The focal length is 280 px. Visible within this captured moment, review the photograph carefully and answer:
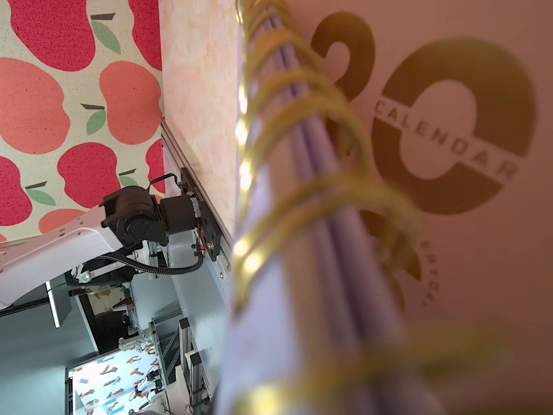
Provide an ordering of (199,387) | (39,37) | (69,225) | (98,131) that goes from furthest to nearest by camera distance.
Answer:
(199,387), (98,131), (39,37), (69,225)

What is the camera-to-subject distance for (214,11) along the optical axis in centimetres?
30.2

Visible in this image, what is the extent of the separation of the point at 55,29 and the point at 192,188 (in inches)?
15.48

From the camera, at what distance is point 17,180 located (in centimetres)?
58.8

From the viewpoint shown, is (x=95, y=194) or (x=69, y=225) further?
(x=95, y=194)

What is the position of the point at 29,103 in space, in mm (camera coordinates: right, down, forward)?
(-514, -201, 528)

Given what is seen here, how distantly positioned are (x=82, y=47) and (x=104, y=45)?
0.136ft

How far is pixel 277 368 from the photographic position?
0.201ft

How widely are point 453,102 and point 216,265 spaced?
44.1cm

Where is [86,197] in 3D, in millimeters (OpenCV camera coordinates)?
(-512, -24, 693)

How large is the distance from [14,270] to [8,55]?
0.40m

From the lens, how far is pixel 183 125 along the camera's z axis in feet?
1.61

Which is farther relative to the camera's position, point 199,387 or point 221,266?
point 199,387

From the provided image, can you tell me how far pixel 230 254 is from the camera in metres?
0.40

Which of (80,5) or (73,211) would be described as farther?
(73,211)

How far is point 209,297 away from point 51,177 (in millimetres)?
481

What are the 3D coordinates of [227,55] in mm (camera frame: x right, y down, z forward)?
(-55, -152, 295)

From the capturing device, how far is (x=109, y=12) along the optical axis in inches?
20.63

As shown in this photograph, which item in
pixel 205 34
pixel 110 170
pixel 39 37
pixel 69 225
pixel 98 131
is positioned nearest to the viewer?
pixel 205 34

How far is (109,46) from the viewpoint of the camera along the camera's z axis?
55.3cm

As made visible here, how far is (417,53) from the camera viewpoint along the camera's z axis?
2.57 inches

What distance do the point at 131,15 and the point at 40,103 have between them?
256 mm

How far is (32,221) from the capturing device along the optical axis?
650 mm
